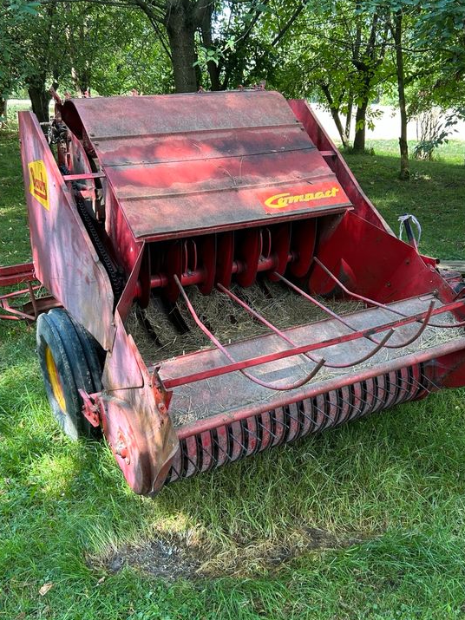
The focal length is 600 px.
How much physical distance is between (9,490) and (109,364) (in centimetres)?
110

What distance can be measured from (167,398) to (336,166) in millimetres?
2274

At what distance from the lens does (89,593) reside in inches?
102

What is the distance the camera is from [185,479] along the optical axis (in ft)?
9.61

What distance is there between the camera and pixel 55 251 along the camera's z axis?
3434 mm

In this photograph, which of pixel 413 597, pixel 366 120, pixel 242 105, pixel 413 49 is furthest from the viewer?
pixel 366 120

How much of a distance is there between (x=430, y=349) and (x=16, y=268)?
3539mm

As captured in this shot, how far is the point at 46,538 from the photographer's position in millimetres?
2882

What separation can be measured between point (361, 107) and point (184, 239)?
10.3 m

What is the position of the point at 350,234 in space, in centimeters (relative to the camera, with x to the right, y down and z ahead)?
(71, -45, 362)

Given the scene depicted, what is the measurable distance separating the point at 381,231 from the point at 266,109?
1.09 metres

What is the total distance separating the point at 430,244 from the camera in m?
6.97

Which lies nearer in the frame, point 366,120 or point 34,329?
point 34,329

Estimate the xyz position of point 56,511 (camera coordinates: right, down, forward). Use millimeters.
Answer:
(-884, 1015, 3039)

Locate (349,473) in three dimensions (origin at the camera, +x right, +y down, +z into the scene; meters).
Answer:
(0.63, 0.88, 3.20)

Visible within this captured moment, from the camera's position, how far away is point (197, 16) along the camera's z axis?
6.73 metres

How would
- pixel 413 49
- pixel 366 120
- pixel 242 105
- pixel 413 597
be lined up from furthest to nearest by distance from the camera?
pixel 366 120 > pixel 413 49 > pixel 242 105 > pixel 413 597

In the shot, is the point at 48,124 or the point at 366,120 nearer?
the point at 48,124

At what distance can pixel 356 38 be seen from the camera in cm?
1110

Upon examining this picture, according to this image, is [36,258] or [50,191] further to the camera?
[36,258]

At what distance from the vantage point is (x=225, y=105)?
371 cm

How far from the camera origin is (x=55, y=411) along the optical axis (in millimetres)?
3664

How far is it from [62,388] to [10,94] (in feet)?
19.1
